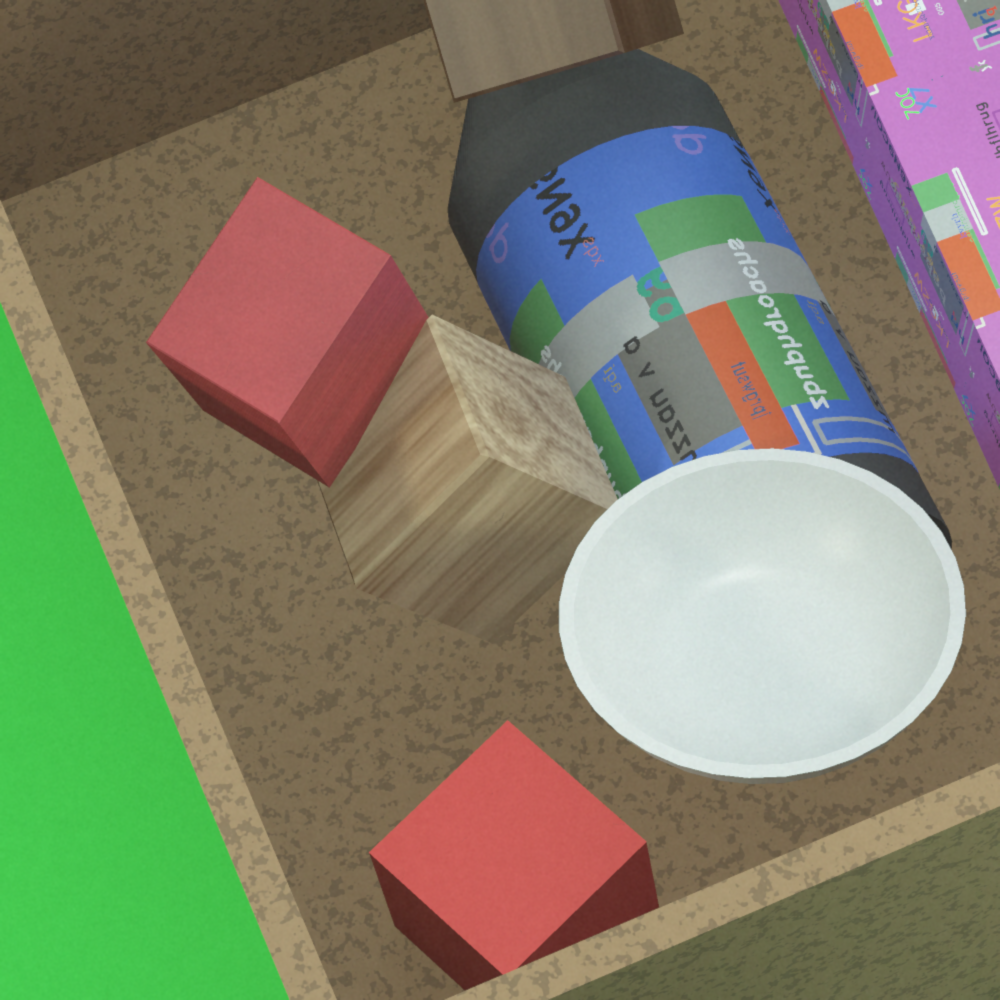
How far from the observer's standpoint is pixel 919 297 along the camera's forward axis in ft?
2.831

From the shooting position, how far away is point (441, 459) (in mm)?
860

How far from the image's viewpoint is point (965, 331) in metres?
0.834

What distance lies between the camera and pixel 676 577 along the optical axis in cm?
86.0

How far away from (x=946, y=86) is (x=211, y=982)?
253mm

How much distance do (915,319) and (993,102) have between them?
5.12 inches

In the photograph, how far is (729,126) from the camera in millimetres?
938

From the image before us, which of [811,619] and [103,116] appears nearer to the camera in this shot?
[811,619]

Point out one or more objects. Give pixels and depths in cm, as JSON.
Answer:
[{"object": "block", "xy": [510, 864], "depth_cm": 86.6}]

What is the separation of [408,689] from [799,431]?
0.381 ft

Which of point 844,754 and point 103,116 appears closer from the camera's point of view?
point 844,754

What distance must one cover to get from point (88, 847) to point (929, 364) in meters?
0.222

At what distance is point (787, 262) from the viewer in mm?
911

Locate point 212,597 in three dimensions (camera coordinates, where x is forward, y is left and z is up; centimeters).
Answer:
(95.0, 6.6, -2.2)

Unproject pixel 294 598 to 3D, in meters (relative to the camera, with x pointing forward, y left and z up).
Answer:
(0.948, 0.047, -0.022)

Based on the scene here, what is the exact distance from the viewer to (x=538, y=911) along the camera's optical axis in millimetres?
861

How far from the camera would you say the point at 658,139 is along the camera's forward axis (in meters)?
0.916

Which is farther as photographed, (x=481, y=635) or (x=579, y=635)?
(x=481, y=635)
